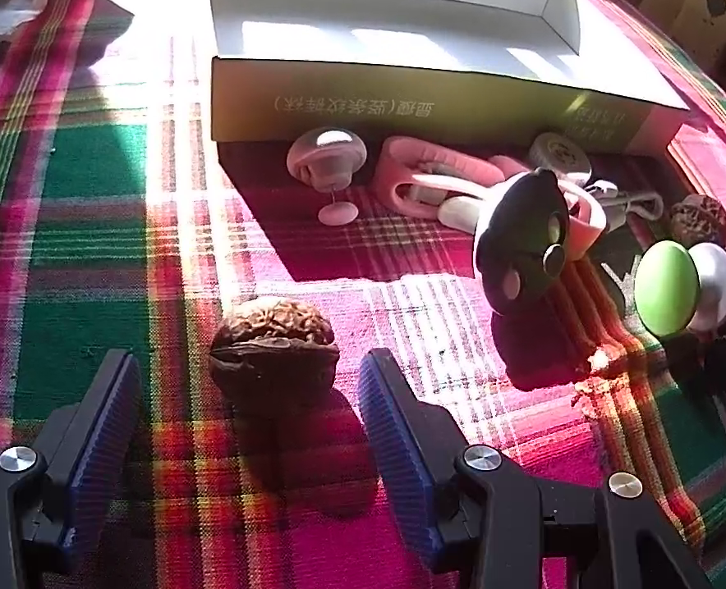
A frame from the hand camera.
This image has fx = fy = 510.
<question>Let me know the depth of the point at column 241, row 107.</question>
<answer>0.155 m</answer>
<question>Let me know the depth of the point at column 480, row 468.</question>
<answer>0.082 m</answer>
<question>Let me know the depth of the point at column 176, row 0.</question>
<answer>0.221 m</answer>
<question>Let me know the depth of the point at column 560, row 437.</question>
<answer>0.139 m</answer>
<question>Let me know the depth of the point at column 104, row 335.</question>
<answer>0.122 m</answer>
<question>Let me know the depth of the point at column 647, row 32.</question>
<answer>0.390 m</answer>
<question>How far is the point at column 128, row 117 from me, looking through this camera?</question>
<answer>0.167 m</answer>
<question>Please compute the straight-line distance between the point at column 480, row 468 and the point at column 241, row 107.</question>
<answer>0.131 m</answer>
